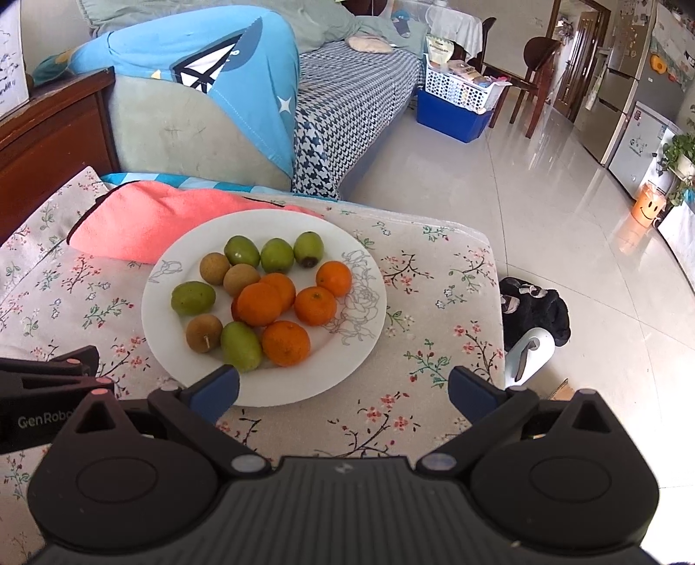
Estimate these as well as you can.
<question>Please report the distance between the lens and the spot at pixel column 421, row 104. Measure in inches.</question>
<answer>Approximately 58.9 in.</answer>
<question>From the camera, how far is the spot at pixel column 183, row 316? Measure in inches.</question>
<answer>About 9.5 in from the camera.</answer>
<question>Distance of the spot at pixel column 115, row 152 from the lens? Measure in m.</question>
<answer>The depth is 0.415 m.</answer>
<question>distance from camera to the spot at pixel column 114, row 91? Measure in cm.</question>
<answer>About 33.6 cm from the camera.</answer>
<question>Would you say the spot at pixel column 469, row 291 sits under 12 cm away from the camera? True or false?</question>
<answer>false</answer>
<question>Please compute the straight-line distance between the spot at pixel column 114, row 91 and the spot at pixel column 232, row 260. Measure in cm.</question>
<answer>I get 39.5 cm.</answer>
